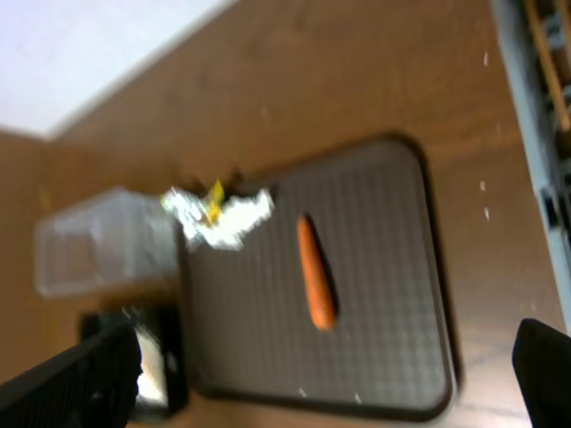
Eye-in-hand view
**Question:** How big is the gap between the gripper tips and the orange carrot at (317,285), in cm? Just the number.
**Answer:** 36.2

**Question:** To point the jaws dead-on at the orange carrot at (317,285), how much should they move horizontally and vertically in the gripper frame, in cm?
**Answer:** left: 0.3, down: 19.5

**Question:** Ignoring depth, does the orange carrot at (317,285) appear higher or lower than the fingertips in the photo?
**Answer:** higher

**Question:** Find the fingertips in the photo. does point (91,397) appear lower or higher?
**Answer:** lower

